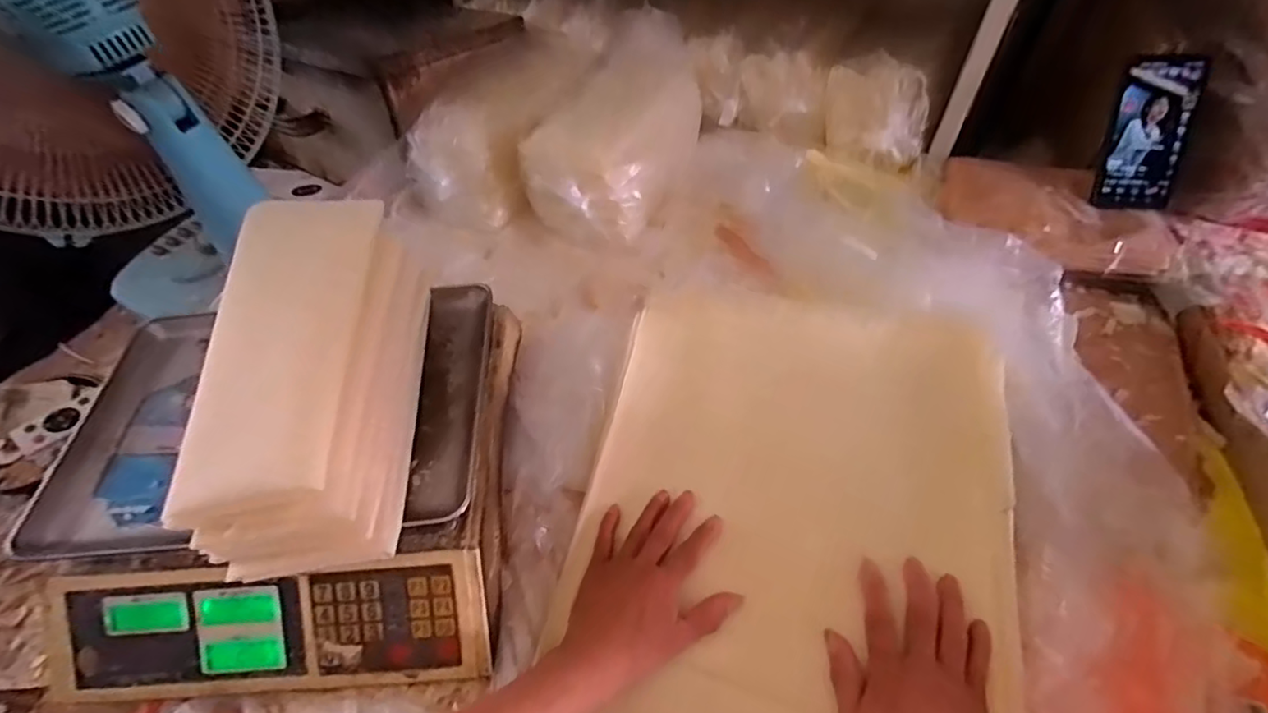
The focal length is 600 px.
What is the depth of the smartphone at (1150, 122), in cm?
64.6
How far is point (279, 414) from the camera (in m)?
0.38
